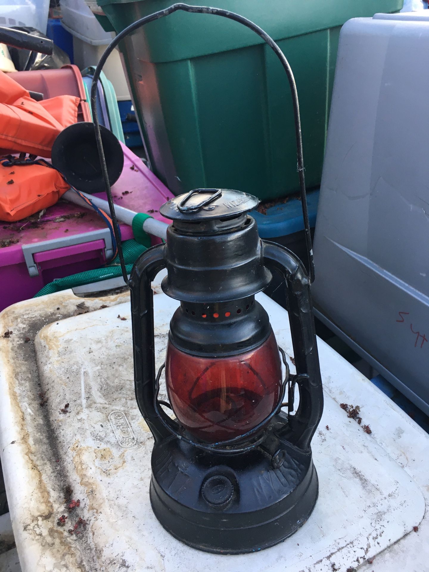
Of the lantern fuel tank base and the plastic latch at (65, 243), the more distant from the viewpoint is the plastic latch.
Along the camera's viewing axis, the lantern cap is 22.0 inches out.
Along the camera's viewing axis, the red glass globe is 23.6 inches out.
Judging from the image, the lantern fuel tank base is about 6.1 inches long.
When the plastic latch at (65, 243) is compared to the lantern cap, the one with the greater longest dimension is the plastic latch.
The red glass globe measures 3.9 inches across.
